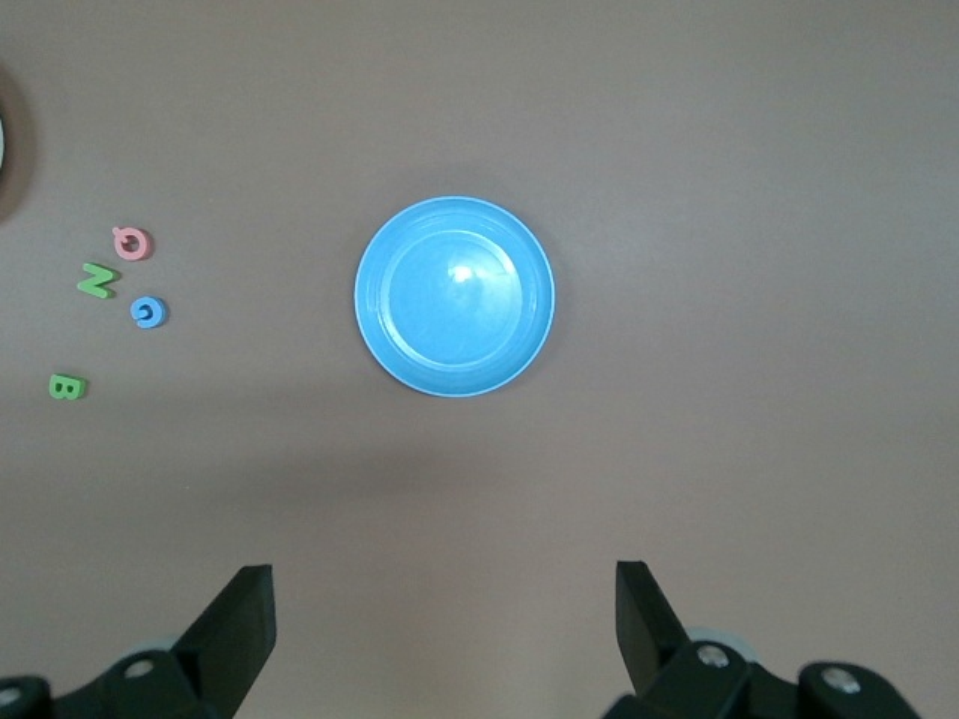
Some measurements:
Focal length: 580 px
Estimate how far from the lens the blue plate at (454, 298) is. 59.1 cm.
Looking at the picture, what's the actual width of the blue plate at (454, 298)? 19.6 cm.
